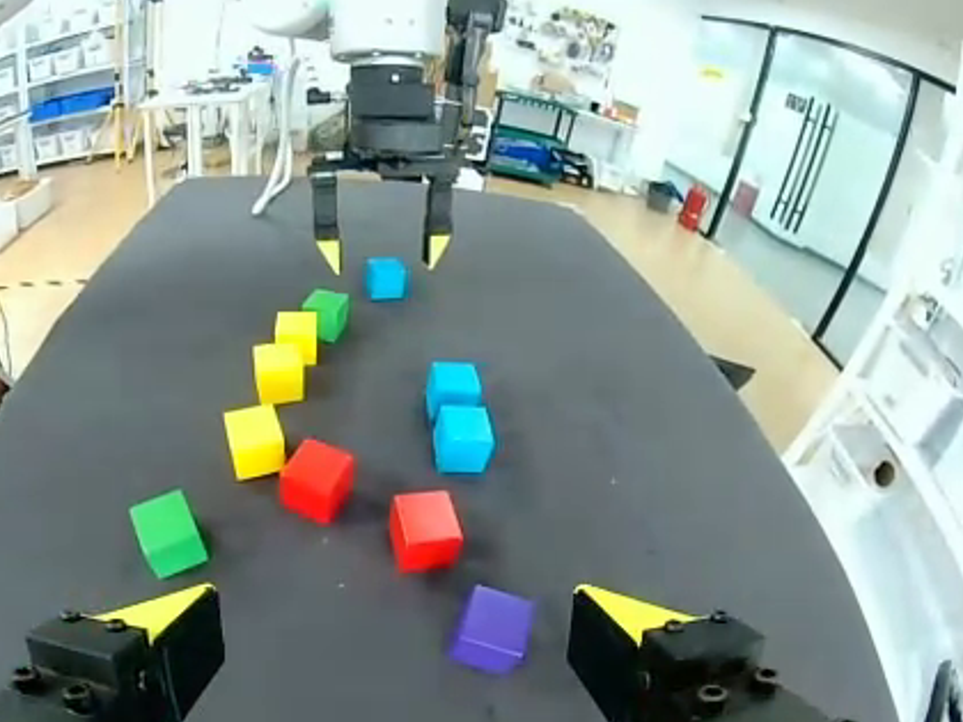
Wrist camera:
Which of the blue cube at [462, 427] or the green cube at [173, 544] would a right-to-left scan of the image pass over second?
a) the green cube b) the blue cube
a

Which direction, right or left as seen in the image, should the red cube at [427, 537] be nudged to get it closer to the green cube at [173, 544]?
a) right b) left
b

After a 180-degree roll of the camera about its lens axis, is the yellow cube at [253, 429] pictured to the left or right of the red cube at [427, 537]?
a) left b) right
b

